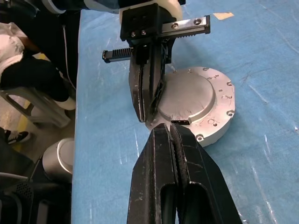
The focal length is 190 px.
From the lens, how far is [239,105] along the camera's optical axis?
207 millimetres

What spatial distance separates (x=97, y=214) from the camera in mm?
186

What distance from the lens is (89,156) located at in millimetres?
231

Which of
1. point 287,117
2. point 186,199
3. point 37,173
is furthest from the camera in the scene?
point 37,173

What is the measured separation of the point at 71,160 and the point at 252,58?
33.8cm

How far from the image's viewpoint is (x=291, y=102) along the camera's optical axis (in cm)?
19.1

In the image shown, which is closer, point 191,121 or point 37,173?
point 191,121

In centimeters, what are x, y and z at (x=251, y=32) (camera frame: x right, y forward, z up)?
(15.1, 27.0, 11.7)

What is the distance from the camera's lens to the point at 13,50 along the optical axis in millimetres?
904

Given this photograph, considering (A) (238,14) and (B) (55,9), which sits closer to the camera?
(B) (55,9)

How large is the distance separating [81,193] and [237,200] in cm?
15.9

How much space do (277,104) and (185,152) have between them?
0.581ft

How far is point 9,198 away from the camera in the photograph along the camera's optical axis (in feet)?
0.795

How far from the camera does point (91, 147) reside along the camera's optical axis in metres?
0.237

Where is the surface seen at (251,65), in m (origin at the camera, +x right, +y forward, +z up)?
(0.132, 0.236, 0.061)

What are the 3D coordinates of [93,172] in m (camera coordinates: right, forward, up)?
(-0.064, 0.216, -0.070)

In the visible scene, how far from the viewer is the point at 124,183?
0.195 m

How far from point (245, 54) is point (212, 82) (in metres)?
0.108

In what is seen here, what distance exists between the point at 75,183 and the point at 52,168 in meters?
0.152

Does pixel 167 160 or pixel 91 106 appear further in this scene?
pixel 91 106

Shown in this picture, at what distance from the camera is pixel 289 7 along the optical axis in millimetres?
269

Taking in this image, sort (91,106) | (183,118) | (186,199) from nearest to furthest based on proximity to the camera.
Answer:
(186,199)
(183,118)
(91,106)

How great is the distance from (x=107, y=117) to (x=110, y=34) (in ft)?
0.748
